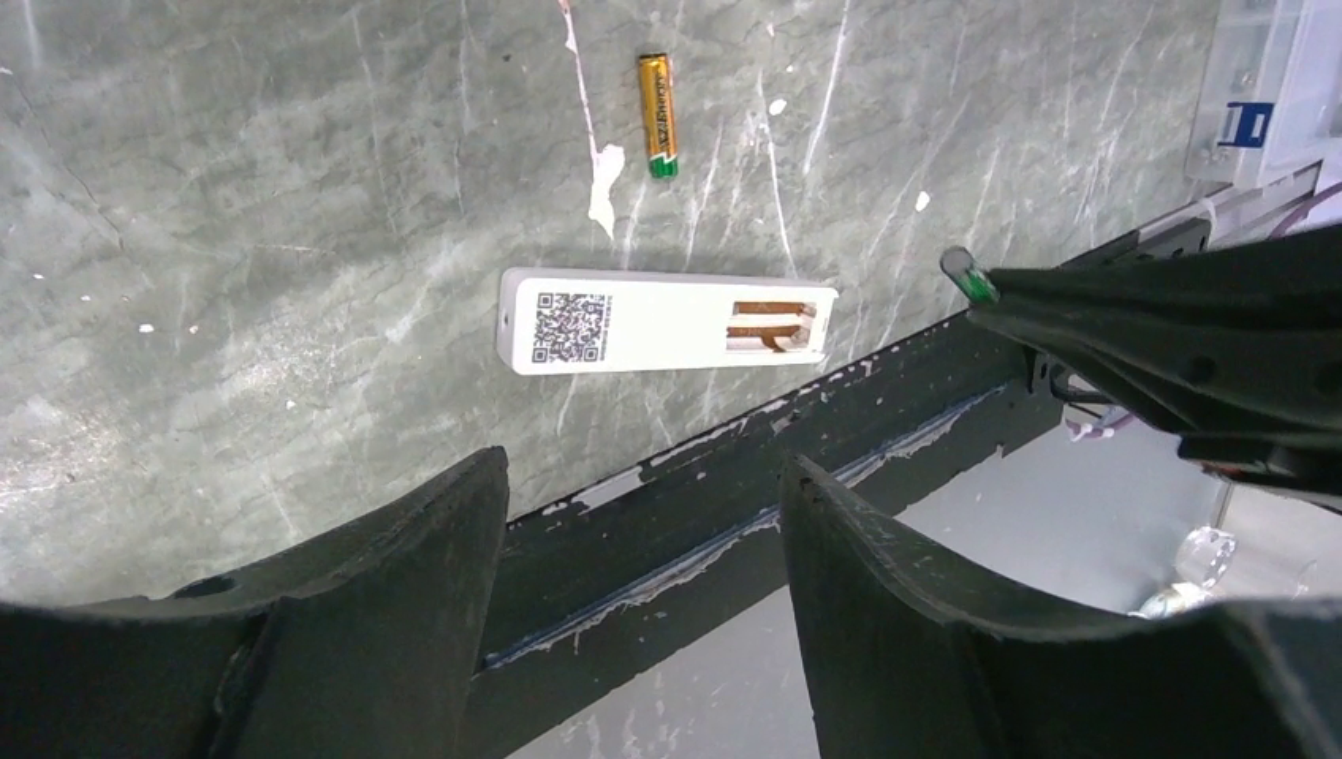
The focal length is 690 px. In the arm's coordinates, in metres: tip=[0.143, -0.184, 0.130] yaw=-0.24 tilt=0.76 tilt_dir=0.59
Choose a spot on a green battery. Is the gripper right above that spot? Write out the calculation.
Green battery: at (654, 64)
Where the gripper would land: (471, 330)
Offset right in the image: about 0.069 m
Offset up in the image: about 0.090 m
Image right, in the arm's axes = (cos(yaw), sin(yaw)) = (cos(-0.24), sin(-0.24)) = (0.971, -0.238)
Image up, in the arm's axes = (-sin(yaw), cos(yaw)) = (0.238, 0.971)
Move = offset right * image right + offset up * image up = 0.069 * (0.971, -0.238) + 0.090 * (0.238, 0.971) = (0.088, 0.071) m
New position = tip + move = (0.143, -0.184) + (0.088, 0.071) = (0.231, -0.113) m
Distance to move = sqrt(0.088^2 + 0.071^2) = 0.113 m
Lined up (within 0.02 m)? 0.113 >= 0.02, so no
